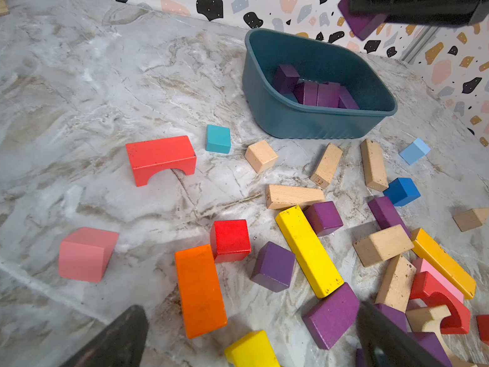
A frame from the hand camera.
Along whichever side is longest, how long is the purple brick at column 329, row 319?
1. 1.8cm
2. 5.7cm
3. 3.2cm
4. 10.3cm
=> 2.
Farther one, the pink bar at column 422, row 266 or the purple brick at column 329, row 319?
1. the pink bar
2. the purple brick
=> 1.
